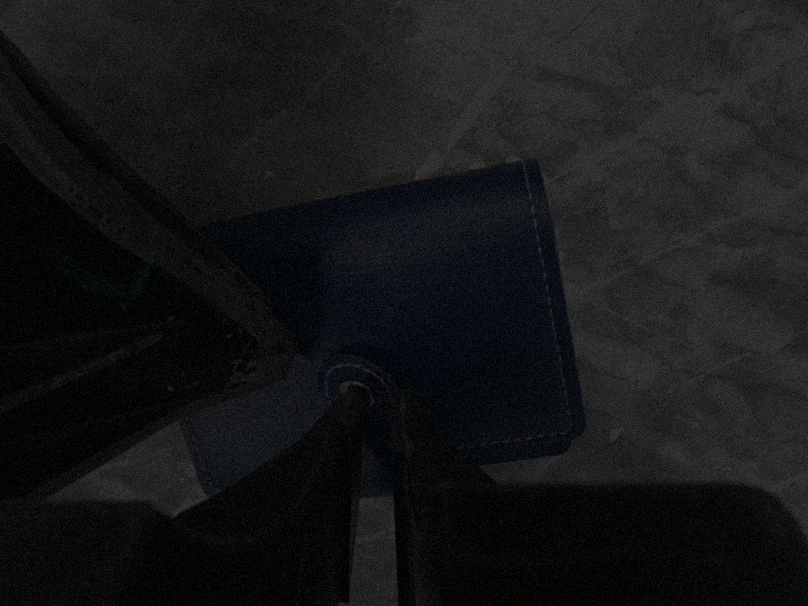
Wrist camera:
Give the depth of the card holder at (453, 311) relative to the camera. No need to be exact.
0.14 m
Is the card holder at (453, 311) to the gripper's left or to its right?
right
